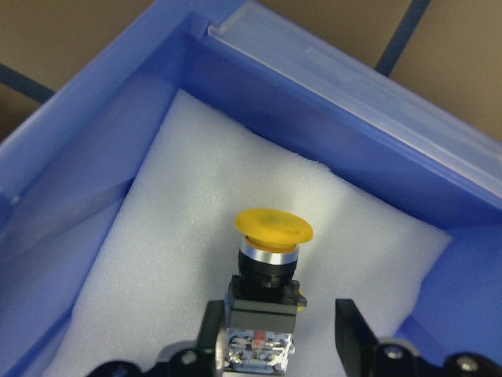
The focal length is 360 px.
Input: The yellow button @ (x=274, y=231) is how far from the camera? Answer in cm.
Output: 16.7 cm
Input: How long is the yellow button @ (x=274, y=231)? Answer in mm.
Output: 37 mm
